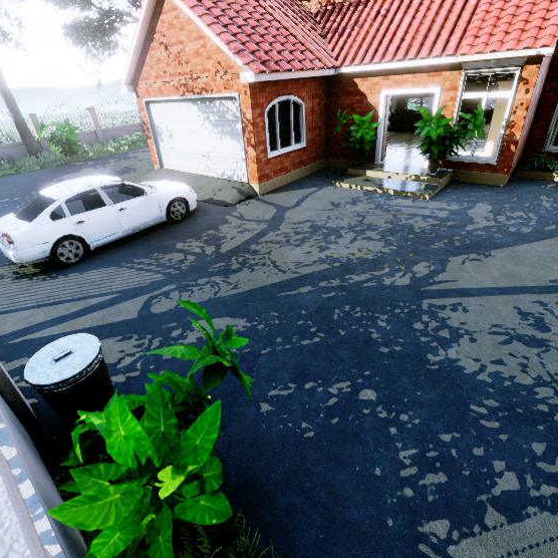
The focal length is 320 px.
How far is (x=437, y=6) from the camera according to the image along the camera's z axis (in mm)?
9109

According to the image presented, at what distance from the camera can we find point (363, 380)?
386cm

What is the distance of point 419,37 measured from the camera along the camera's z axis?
8980 millimetres

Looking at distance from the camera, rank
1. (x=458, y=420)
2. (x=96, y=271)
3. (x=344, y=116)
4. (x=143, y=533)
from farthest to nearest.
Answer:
(x=344, y=116) > (x=96, y=271) > (x=458, y=420) > (x=143, y=533)

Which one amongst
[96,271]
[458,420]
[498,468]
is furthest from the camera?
[96,271]

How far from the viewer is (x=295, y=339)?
4494 millimetres

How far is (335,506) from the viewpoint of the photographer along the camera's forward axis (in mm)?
2800

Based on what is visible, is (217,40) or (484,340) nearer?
(484,340)

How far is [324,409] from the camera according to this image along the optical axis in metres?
3.56

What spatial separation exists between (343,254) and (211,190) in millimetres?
5700

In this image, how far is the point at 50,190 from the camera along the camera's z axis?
6868 millimetres

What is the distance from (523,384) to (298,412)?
98.9 inches

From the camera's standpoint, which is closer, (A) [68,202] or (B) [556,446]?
(B) [556,446]

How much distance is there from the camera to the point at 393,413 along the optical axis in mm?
3482

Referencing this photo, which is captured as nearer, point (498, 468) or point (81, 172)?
point (498, 468)

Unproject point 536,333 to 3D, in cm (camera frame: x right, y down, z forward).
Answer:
(335, 70, 434)

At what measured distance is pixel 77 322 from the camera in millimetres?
5093

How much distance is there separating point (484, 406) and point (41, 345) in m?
5.79

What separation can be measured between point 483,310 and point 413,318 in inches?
40.5

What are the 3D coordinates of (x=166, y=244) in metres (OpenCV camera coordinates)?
(-2.65, -0.82, 7.39)

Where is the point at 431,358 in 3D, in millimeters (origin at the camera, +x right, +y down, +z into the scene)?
(1872, 977, 4083)

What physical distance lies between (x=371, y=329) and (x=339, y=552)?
2591 mm

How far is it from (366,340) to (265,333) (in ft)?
4.57
